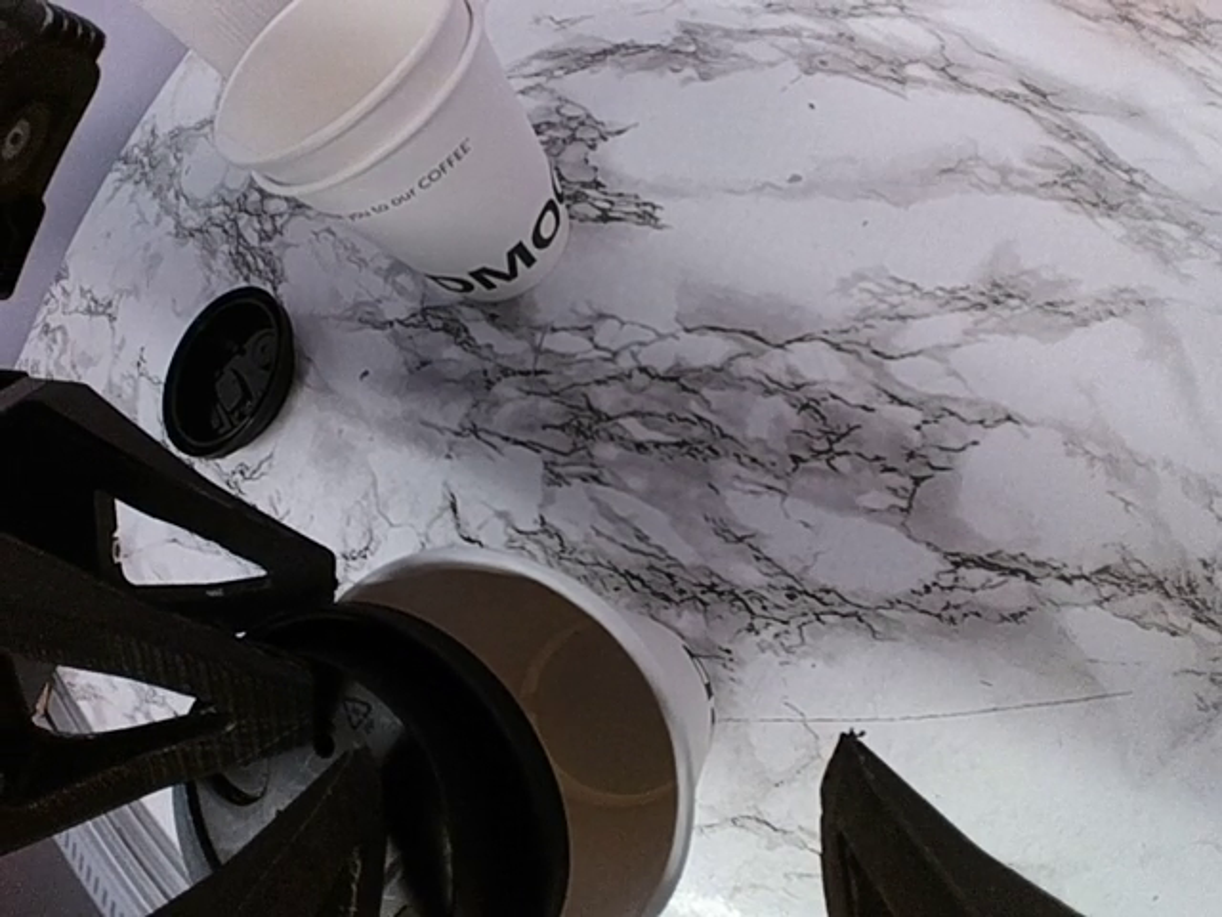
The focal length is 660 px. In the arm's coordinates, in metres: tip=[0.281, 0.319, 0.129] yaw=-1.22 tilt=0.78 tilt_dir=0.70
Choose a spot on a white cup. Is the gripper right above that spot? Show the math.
White cup: at (455, 195)
Going straight down, the gripper lands at: (715, 702)
Offset right in the image ~ -0.059 m
Offset up in the image ~ 0.153 m
Image right, in the arm's axes = (cos(yaw), sin(yaw)) = (cos(-1.22), sin(-1.22)) = (0.344, -0.939)
Image up, in the arm's axes = (-sin(yaw), cos(yaw)) = (0.939, 0.344)
Move = offset right * image right + offset up * image up = -0.059 * (0.344, -0.939) + 0.153 * (0.939, 0.344) = (0.123, 0.108) m
Goal = tip + move = (0.281, 0.319) + (0.123, 0.108) = (0.404, 0.427) m
Length of the move = sqrt(0.123**2 + 0.108**2) = 0.164 m
Lined up (within 0.02 m)? 0.164 >= 0.02, so no
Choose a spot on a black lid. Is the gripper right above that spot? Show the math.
Black lid: at (231, 367)
Going straight down, the gripper lands at: (715, 702)
Offset right in the image ~ -0.241 m
Offset up in the image ~ 0.152 m
Image right, in the arm's axes = (cos(yaw), sin(yaw)) = (cos(-1.22), sin(-1.22)) = (0.344, -0.939)
Image up, in the arm's axes = (-sin(yaw), cos(yaw)) = (0.939, 0.344)
Move = offset right * image right + offset up * image up = -0.241 * (0.344, -0.939) + 0.152 * (0.939, 0.344) = (0.060, 0.279) m
Goal = tip + move = (0.281, 0.319) + (0.060, 0.279) = (0.341, 0.598) m
Length of the move = sqrt(0.060**2 + 0.279**2) = 0.285 m
Lined up (within 0.02 m)? 0.285 >= 0.02, so no
